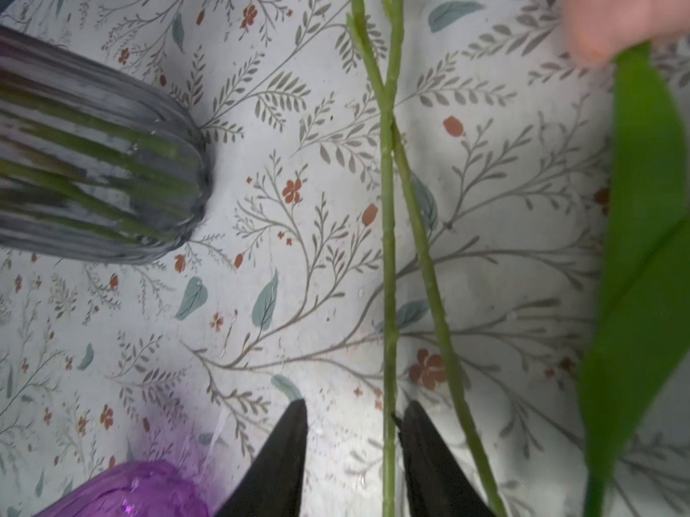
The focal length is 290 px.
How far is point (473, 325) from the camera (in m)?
0.115
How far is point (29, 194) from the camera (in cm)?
11.8
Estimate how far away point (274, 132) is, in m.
0.165
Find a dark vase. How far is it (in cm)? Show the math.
Location: (84, 162)
Endpoints: (52, 254), (91, 61)
Size in the image = √((91 - 52)² + (254 - 61)²) = 197 px
Physical size ≈ 9.1 cm
Distance from the camera = focal length × physical size / size in the image = 290 × 9.1 / 197 = 13.4 cm
